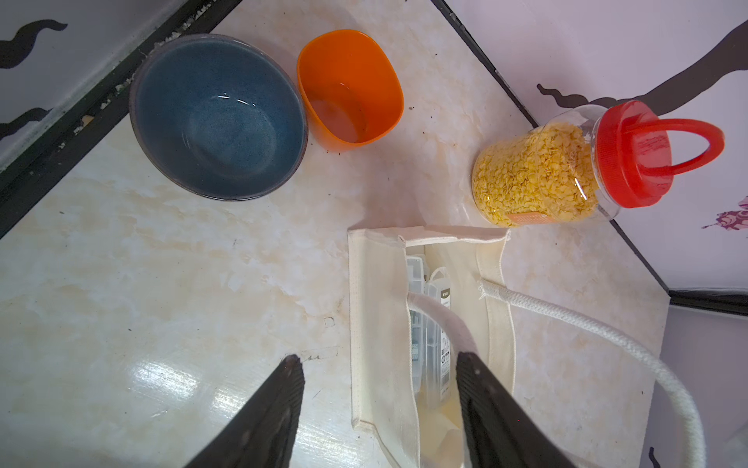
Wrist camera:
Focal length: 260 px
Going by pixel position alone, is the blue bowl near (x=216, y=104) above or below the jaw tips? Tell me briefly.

In the picture, the blue bowl near (x=216, y=104) is above the jaw tips.

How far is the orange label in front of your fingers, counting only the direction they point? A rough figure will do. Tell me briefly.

288 mm or so.

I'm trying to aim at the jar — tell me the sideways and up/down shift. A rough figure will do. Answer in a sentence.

Correction is 241 mm right and 12 mm up.

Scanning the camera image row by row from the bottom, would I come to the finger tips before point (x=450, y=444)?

No.

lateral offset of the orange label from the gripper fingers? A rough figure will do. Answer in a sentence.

It's 218 mm right.

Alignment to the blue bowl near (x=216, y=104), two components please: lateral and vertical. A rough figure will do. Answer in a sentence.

Adjust 173 mm left and 69 mm up.

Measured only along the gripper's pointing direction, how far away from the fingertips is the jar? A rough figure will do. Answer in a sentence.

The jar is 228 mm ahead.

